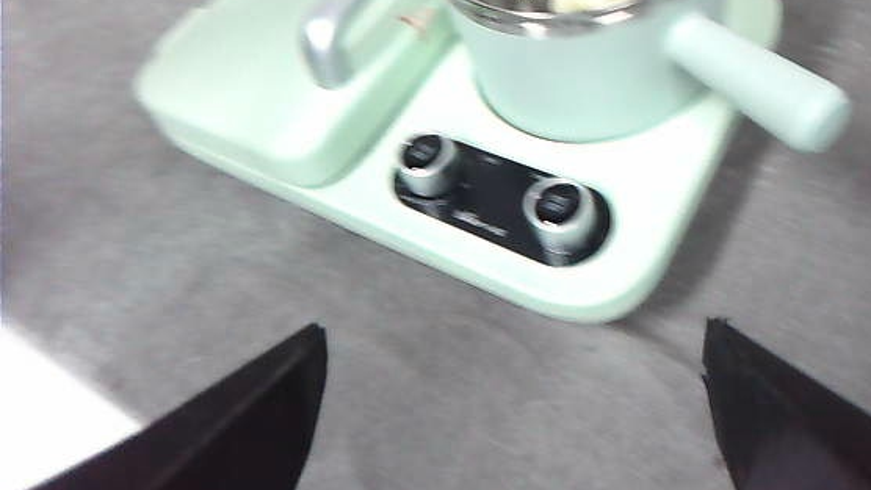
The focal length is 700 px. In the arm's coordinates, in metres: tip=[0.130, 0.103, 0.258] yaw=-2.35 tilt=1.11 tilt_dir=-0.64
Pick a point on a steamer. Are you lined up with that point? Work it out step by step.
Steamer: pixel (596, 38)
Where the gripper would land if lowered straight down: below the image
Offset right in the image: about 0.010 m
Offset up in the image: about 0.206 m
Image right, in the arm's axes = (cos(yaw), sin(yaw)) = (cos(-2.35), sin(-2.35)) = (-0.703, -0.711)
Image up, in the arm's axes = (-sin(yaw), cos(yaw)) = (0.711, -0.703)
Move = offset right * image right + offset up * image up = 0.010 * (-0.703, -0.711) + 0.206 * (0.711, -0.703) = (0.139, -0.152) m
Target = tip + move = (0.130, 0.103) + (0.139, -0.152) = (0.269, -0.049) m
Length of the move = sqrt(0.139^2 + (-0.152)^2) = 0.206 m
Lined up (within 0.02 m)? 0.206 >= 0.02, so no
